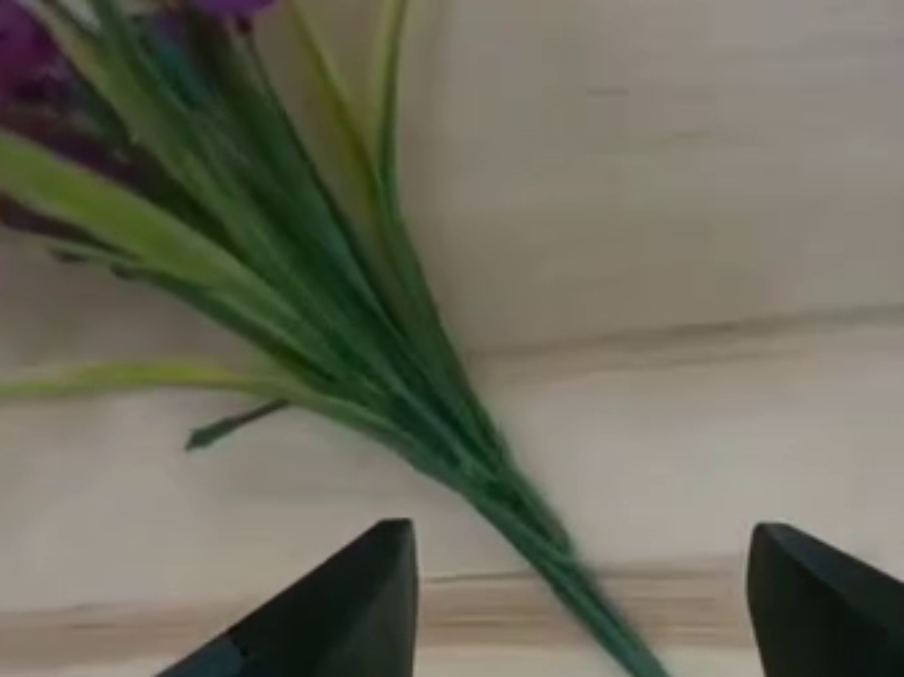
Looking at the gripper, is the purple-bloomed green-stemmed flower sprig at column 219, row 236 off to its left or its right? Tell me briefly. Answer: Looks like left.
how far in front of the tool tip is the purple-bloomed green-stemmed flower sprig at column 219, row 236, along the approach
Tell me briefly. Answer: 100 millimeters.
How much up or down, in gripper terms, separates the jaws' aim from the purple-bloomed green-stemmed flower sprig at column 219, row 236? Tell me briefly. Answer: 25 millimeters up.
